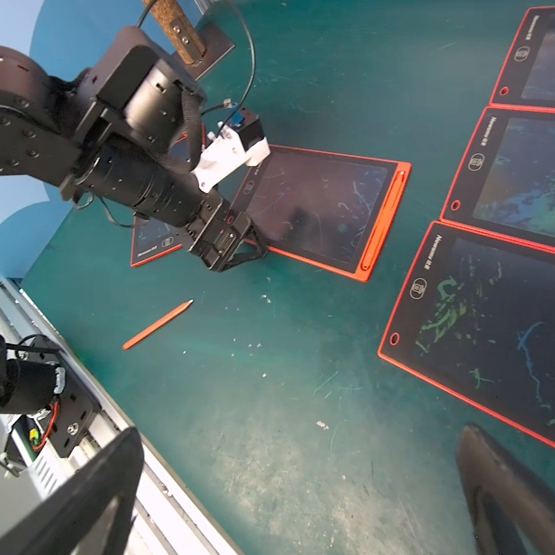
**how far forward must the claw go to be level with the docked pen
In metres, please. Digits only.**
0.293

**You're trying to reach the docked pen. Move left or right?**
right

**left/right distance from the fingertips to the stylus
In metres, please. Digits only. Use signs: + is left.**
+0.189

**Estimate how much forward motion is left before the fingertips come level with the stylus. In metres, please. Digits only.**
0.295

